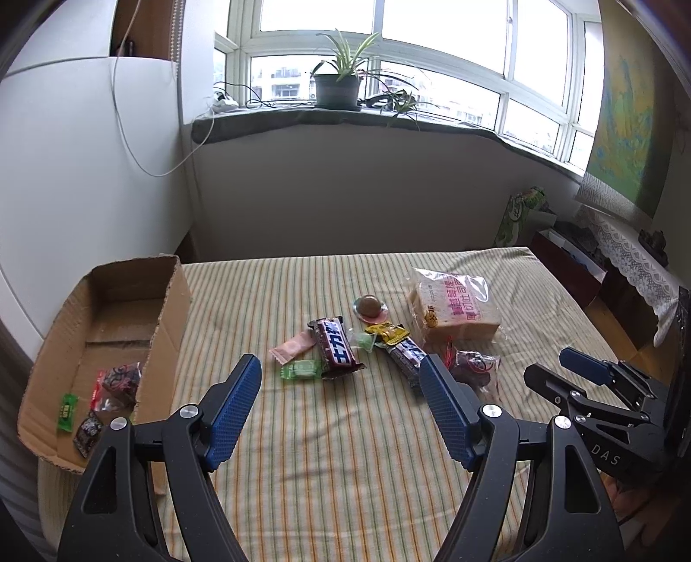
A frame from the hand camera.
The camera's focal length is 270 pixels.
Q1. Find the distance between the pink packet located at x=294, y=346 and the camera. I need it in metres. Number only.
A1. 0.259

Q2. Find the depth of the yellow packet located at x=387, y=333. I need it in metres. Number only.
A2. 0.263

Q3. Can you tell me which is farther away, the spot at x=443, y=148 or the potted plant located at x=337, y=82?
A3. spot at x=443, y=148

Q4. i need the depth for the green candy located at x=301, y=370
I need it in metres. Number only.
A4. 0.241

Q5. Figure out whether the brown egg-shaped snack located at x=369, y=305 or the cardboard box located at x=171, y=303 is nearer the camera.
A5. cardboard box

Q6. the bagged bread loaf located at x=454, y=309 further than 0.6 m from cam
A6. no

